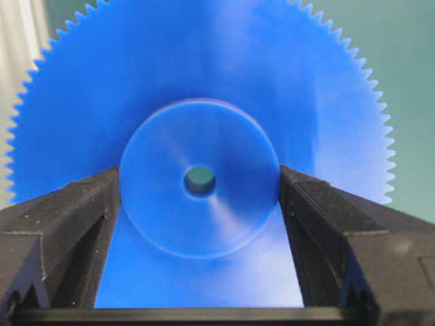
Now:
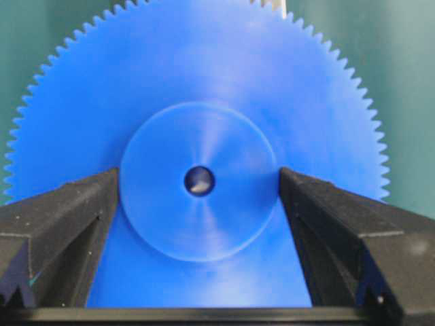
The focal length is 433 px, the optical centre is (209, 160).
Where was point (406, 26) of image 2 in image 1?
out of view
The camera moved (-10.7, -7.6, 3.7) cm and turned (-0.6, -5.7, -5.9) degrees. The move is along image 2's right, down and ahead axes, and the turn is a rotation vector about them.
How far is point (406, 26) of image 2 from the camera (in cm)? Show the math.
Match in image 1: out of view, so can't triangulate
Depth by eye ≈ 24.9 cm
